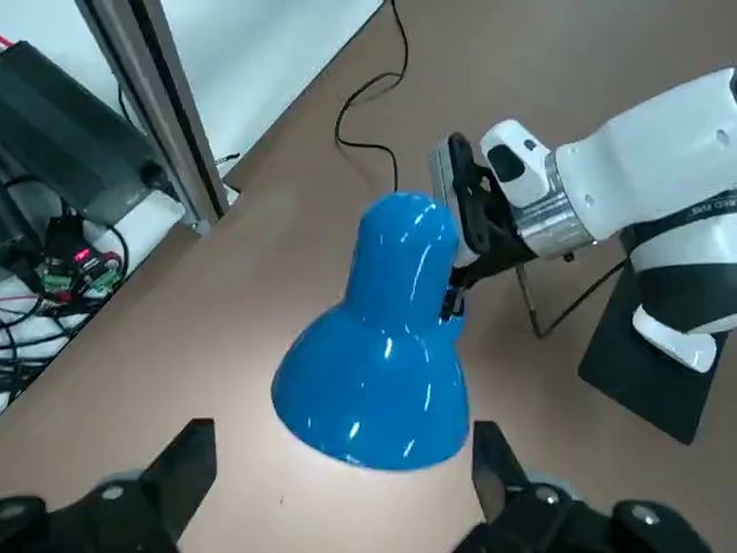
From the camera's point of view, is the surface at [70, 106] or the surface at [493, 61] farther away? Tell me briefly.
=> Farther: the surface at [493, 61]
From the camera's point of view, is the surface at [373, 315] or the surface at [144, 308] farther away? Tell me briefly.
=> Farther: the surface at [144, 308]
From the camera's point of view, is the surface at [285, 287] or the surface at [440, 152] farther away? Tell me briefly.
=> Farther: the surface at [285, 287]
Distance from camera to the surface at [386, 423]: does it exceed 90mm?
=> Yes
